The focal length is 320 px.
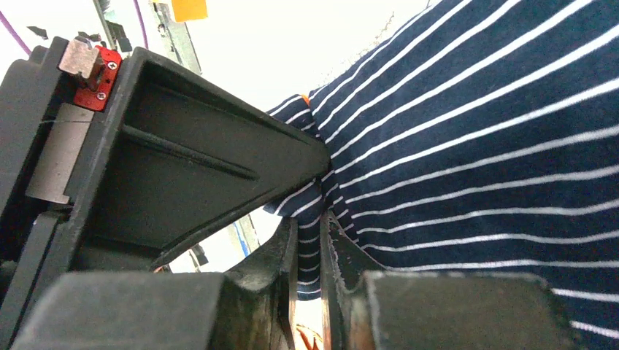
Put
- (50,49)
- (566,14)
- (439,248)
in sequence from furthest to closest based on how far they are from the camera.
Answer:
(439,248), (50,49), (566,14)

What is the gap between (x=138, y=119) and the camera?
101 mm

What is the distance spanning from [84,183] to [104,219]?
0.045 ft

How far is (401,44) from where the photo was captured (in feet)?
0.312

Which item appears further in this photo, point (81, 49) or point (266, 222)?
point (266, 222)

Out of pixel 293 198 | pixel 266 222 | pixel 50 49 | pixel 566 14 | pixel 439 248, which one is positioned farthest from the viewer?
pixel 266 222

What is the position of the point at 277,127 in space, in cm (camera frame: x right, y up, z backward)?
(-1.4, 2.0, -12.4)

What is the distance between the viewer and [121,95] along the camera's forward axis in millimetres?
91

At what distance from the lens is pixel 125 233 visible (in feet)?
0.331

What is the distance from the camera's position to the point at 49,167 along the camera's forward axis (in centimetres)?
8.7

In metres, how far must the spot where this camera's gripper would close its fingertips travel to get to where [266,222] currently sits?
0.135

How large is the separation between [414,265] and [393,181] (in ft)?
0.115

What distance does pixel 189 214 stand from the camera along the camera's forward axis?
0.363 feet

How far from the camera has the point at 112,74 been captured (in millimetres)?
95

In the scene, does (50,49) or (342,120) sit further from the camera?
(342,120)

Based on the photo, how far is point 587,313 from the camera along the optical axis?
0.079m

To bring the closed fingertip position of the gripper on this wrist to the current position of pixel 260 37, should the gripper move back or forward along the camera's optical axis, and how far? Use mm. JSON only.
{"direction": "forward", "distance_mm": 23}

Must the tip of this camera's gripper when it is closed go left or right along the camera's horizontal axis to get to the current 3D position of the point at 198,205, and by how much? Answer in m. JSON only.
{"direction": "left", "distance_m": 0.040}

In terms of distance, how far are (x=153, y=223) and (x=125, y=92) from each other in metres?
0.043

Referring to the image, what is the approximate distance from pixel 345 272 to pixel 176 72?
0.256ft

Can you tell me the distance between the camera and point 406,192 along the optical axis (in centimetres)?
10.9

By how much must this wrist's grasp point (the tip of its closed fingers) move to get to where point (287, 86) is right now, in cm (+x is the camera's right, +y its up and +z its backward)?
(-1.2, 6.7, -1.6)

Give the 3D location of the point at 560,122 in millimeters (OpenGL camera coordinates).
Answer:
(54, 12, -68)

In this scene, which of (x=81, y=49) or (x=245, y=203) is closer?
(x=81, y=49)

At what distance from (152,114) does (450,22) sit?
0.304 ft

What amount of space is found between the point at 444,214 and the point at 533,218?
0.026 m

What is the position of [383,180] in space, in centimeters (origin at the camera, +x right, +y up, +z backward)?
(2.6, -0.1, -11.4)
